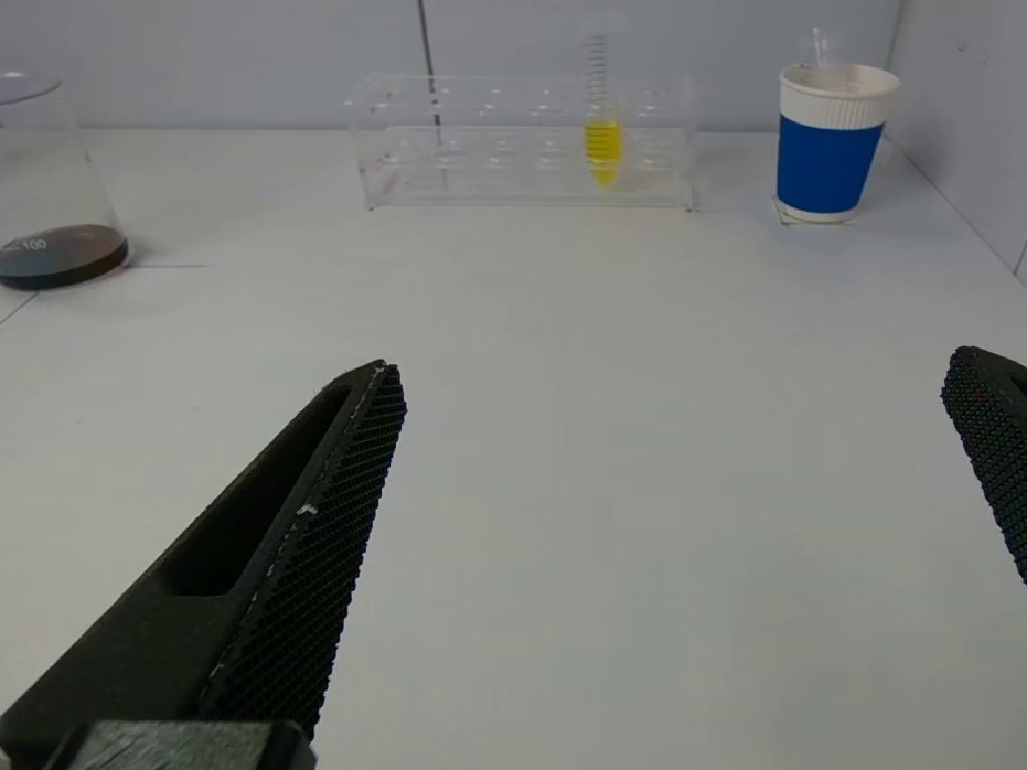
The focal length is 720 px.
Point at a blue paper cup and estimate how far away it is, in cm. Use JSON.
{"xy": [836, 95], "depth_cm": 44.1}
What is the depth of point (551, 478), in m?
0.303
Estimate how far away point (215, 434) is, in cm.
32.3
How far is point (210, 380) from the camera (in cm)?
35.4
